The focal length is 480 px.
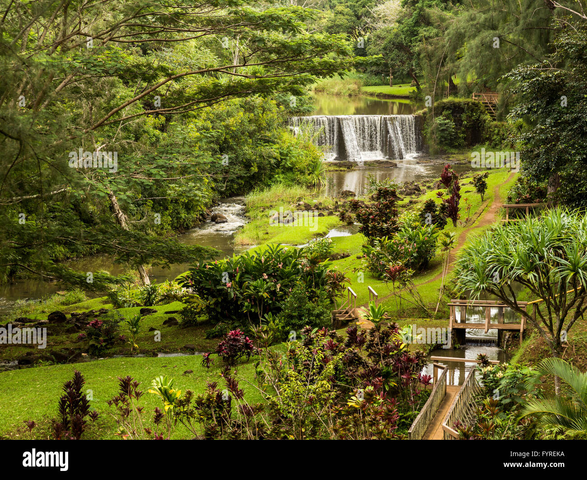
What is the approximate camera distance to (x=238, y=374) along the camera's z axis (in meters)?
7.25

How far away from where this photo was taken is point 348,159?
107 ft

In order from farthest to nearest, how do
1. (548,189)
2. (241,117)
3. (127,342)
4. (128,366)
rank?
(241,117) > (548,189) > (127,342) > (128,366)

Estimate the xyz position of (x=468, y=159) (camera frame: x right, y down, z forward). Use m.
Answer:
(11.56, -5.31, 31.92)

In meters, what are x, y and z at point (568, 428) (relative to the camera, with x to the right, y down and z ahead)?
(2.59, 1.77, 4.54)

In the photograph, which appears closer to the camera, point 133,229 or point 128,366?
point 128,366

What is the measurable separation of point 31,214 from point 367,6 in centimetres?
4932

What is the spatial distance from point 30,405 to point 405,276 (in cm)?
679

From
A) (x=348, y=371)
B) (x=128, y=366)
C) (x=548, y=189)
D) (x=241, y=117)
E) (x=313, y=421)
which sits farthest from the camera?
(x=241, y=117)

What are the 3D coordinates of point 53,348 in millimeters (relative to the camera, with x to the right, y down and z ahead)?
(-4494, 2042, 9062)

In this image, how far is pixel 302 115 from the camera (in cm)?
3247

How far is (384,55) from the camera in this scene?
148 feet

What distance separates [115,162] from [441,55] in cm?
2733

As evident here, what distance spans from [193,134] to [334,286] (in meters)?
10.7

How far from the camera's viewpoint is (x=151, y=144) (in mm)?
18141

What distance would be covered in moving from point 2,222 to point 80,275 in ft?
6.42

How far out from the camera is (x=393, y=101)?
45.0 m

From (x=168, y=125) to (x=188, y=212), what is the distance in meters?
3.68

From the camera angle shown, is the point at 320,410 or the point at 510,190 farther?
the point at 510,190

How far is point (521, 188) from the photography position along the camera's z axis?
15.4 meters

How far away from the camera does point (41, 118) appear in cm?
682

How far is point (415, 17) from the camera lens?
4000cm

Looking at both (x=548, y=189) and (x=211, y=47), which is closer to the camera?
(x=548, y=189)
